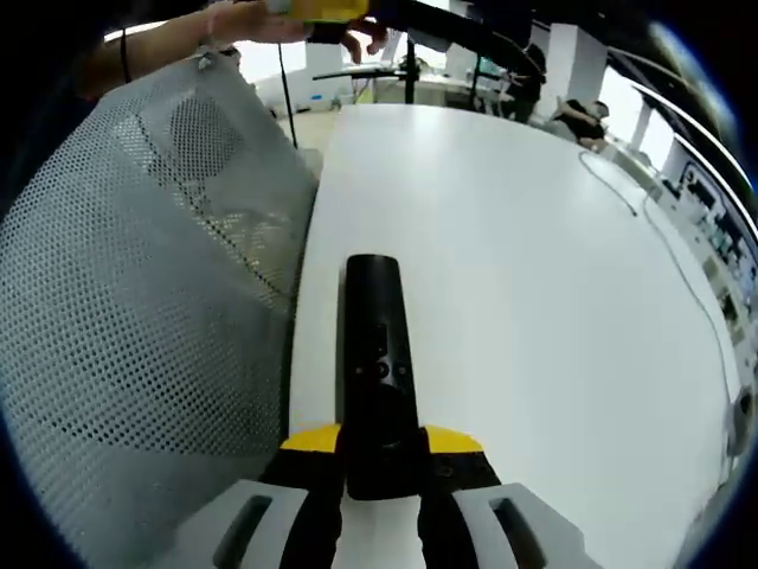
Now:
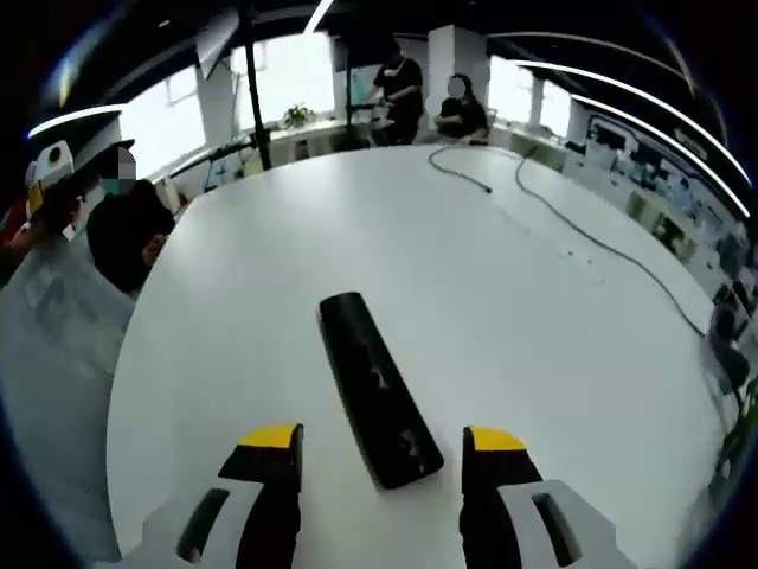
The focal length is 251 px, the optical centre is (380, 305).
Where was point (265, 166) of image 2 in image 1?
[407, 101]
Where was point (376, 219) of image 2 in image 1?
[570, 201]
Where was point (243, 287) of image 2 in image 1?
[488, 211]
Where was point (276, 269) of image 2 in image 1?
[515, 208]
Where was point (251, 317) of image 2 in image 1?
[514, 243]
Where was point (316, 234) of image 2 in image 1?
[532, 191]
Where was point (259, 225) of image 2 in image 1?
[465, 158]
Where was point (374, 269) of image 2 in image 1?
[589, 245]
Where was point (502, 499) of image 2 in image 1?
on the gripper
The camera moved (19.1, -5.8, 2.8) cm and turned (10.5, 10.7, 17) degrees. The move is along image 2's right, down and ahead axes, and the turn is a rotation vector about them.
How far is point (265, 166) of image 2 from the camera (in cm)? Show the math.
Match in image 1: (407, 101)
Lens distortion: too large to triangulate
Depth by eye: about 76.2 cm
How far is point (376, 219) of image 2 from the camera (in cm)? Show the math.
Match in image 1: (570, 201)
Lens distortion: too large to triangulate
Depth by eye: about 33.0 cm
